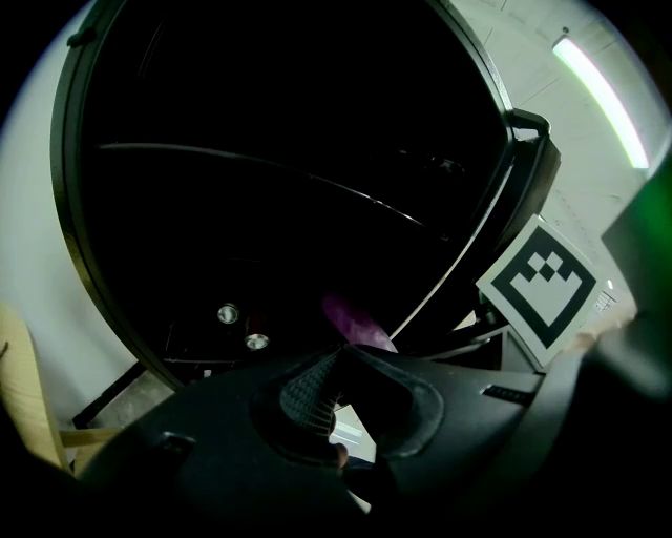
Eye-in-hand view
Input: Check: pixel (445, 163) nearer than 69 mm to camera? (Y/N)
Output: N
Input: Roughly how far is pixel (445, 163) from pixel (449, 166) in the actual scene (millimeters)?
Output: 6 mm
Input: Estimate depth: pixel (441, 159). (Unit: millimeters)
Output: 147 mm
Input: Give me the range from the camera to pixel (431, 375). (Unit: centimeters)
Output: 5.9 cm
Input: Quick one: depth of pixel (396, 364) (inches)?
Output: 2.9 in
